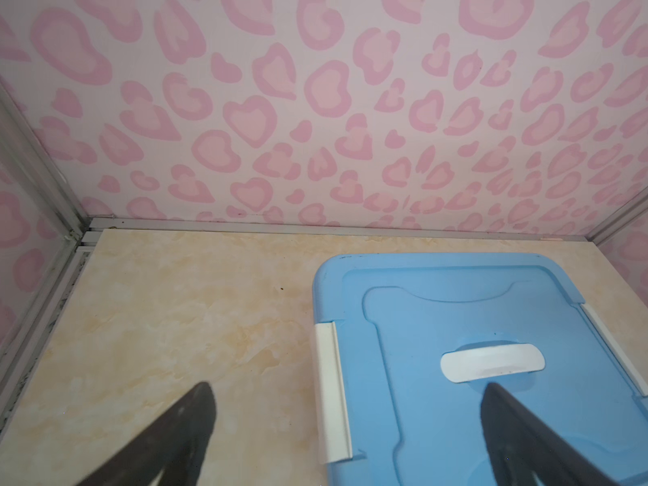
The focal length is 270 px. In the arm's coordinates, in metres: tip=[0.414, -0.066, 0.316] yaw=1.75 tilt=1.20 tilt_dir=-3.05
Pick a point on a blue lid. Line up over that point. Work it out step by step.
Blue lid: pixel (412, 308)
Going straight down, the gripper lands at: (286, 470)
Error right in the image ~ 0.102 m
Error up in the image ~ 0.113 m
Image right, in the arm's axes = (cos(yaw), sin(yaw)) = (cos(1.75), sin(1.75)) = (-0.178, 0.984)
Image up, in the arm's axes = (-sin(yaw), cos(yaw)) = (-0.984, -0.178)
Move = error right * image right + error up * image up = 0.102 * (-0.178, 0.984) + 0.113 * (-0.984, -0.178) = (-0.129, 0.080) m
New position = tip + move = (0.414, -0.066) + (-0.129, 0.080) = (0.285, 0.014) m
Length of the move = sqrt((-0.129)**2 + 0.080**2) = 0.152 m
Lined up to begin with (within 0.02 m)? 0.152 >= 0.02, so no
